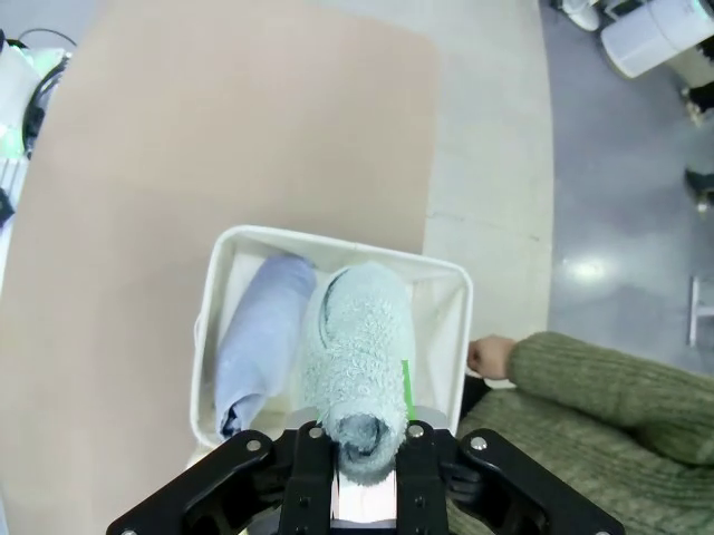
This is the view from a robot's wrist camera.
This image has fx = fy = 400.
Let me know the depth of the surface at (x=355, y=419). 4.2 inches
depth from camera for the surface at (x=616, y=153) 79.6 inches
Estimate the distance between the camera and the surface at (x=157, y=425). 18.0 inches
Estimate how far from the lens the surface at (x=500, y=402) is. 23.1 inches
How far into the scene is the surface at (x=588, y=280), counting from the camera? 72.2 inches
Tell me the distance between the surface at (x=515, y=236) and the surface at (x=157, y=425). 63.8 inches
